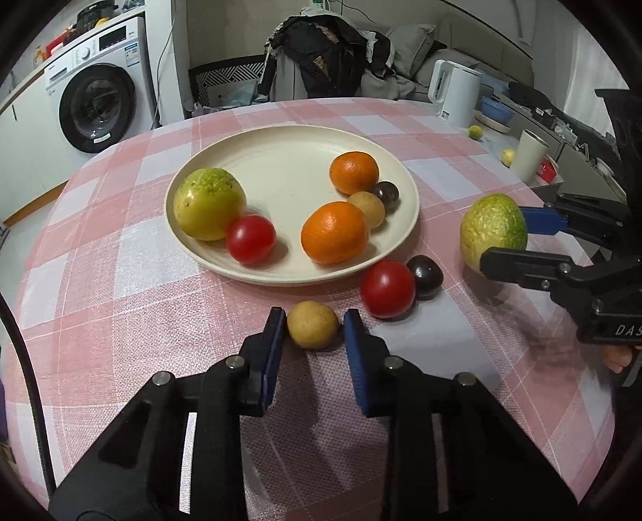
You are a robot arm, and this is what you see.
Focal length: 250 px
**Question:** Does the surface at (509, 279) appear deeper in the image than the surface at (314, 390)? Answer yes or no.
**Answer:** no

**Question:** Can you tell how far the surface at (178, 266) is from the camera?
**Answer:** 18.6 cm

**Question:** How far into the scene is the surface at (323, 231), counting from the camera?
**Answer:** 16.0 cm

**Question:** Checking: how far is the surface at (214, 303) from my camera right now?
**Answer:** 16.7 cm

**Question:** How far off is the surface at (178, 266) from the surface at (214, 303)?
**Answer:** 5.2 cm

